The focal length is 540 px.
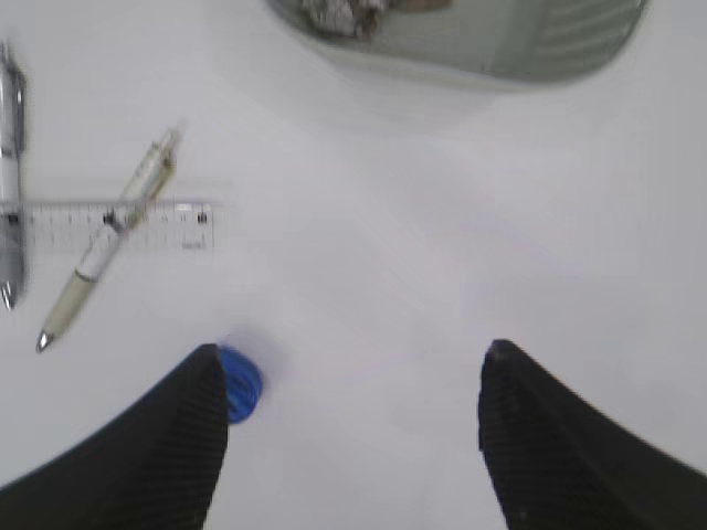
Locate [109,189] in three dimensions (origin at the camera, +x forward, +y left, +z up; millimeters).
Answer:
(298, 134, 30)

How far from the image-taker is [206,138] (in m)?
0.294

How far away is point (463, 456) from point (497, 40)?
23.3 centimetres

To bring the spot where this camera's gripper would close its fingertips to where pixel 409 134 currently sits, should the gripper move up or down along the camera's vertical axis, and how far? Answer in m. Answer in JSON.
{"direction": "up", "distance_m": 0.085}

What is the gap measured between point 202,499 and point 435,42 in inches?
9.78

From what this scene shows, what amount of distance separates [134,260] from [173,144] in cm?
6.8

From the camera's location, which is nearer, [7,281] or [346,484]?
[7,281]

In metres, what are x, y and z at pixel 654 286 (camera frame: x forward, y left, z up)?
(0.304, -0.166, -0.024)

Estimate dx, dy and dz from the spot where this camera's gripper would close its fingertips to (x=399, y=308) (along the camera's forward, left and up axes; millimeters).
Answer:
(185, -26, -11)

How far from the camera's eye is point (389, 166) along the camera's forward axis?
29.6 cm

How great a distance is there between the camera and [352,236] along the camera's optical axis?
30.1 centimetres

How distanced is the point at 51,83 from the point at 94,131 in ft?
0.109

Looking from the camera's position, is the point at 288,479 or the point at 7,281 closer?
the point at 7,281

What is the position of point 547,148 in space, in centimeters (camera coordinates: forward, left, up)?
(29.4, -10.3, 5.1)

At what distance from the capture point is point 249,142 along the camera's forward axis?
0.295m

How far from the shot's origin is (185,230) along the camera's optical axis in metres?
0.300

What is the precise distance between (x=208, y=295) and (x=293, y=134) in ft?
0.334

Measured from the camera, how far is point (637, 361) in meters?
0.309

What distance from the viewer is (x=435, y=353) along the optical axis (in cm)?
30.9

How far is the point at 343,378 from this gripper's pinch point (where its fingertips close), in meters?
0.198

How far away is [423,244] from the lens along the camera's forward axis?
0.989ft

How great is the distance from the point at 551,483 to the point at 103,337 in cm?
28.5

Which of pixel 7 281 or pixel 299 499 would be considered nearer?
pixel 7 281

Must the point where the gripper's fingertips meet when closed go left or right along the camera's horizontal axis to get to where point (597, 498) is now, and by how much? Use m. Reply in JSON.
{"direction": "right", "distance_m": 0.031}

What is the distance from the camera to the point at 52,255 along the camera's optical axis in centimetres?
30.1
